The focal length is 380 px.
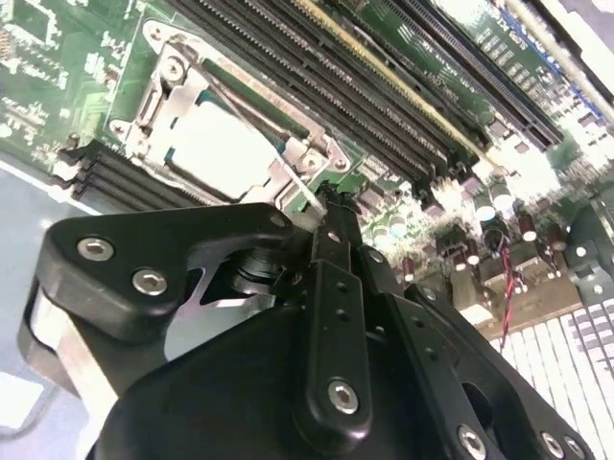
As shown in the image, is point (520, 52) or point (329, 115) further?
point (329, 115)

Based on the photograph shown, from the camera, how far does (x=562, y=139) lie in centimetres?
14.3

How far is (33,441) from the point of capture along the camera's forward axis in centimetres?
15.8

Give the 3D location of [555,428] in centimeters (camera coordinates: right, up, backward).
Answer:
(5.3, -4.3, -8.0)

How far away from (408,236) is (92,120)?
171mm

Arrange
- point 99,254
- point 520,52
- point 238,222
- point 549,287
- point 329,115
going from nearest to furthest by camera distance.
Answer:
point 99,254 → point 238,222 → point 520,52 → point 329,115 → point 549,287

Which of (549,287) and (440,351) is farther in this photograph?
(549,287)

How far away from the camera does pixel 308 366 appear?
6.6cm

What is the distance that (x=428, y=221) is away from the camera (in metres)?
0.195

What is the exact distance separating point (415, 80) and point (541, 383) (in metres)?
0.142

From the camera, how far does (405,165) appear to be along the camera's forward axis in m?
0.168

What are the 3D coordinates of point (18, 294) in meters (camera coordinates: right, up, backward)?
(-0.138, -0.032, -0.181)

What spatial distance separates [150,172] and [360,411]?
0.172m

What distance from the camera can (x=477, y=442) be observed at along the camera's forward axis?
0.207 feet

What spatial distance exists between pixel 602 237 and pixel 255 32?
171 millimetres

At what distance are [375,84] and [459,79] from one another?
0.031m

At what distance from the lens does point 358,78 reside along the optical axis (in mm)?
145

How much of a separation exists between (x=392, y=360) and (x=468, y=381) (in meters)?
0.024

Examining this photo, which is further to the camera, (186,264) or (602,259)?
(602,259)

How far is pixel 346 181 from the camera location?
0.186 meters

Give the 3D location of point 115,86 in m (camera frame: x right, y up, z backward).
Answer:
(-0.085, 0.063, -0.169)

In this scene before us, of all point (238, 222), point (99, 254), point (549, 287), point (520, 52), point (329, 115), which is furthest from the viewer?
point (549, 287)

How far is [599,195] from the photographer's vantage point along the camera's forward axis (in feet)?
0.546
